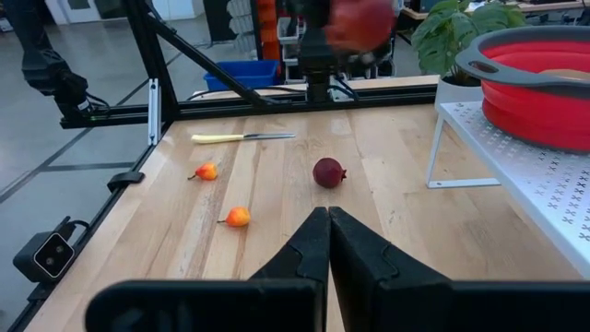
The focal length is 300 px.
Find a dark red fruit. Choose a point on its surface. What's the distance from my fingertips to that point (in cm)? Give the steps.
Where the fingertips would meet: pixel (324, 218), depth ≈ 10.9 cm
Dark red fruit: pixel (328, 171), depth ≈ 46.3 cm
Forward = object depth - fingertip depth = 46.3 - 10.9 = 35.4 cm
Right of the fingertips ≈ 4.0 cm
Down from the fingertips ≈ -1.1 cm
Total distance = √(forward² + right² + down²) = √(35.4² + 4.0² + (-1.1)²) = 35.6 cm
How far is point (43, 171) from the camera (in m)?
2.041
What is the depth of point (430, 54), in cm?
53.8
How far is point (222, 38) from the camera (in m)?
3.875
